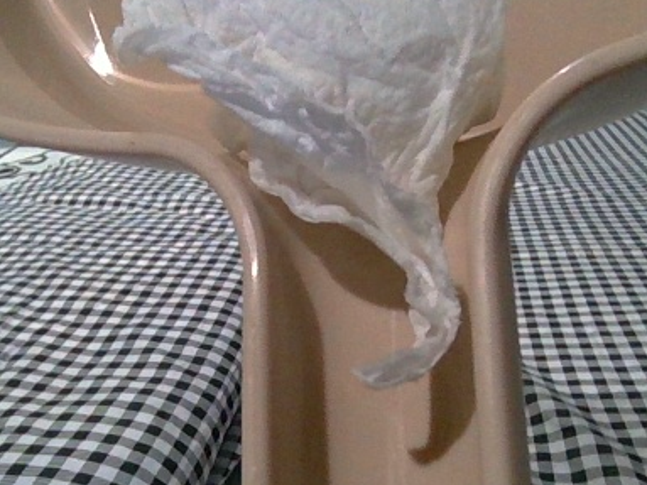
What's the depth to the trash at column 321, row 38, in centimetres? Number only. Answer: 9.8
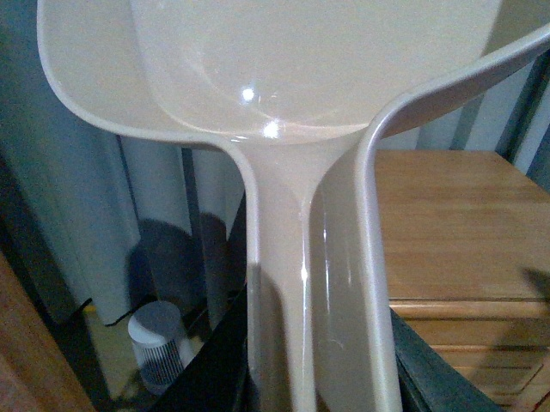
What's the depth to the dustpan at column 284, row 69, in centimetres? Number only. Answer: 16.8
